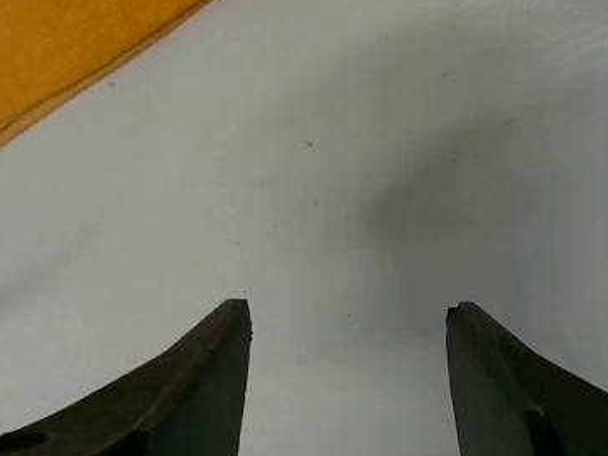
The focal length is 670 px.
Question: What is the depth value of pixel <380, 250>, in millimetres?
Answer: Somewhere near 220 mm.

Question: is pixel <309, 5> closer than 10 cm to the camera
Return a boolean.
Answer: False

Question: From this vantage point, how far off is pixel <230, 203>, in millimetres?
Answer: I'd say 237 mm.

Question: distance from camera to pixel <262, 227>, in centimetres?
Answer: Its depth is about 23.6 cm.

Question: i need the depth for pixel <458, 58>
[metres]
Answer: Somewhere near 0.185 m.

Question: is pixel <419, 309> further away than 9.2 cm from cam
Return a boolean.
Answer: True

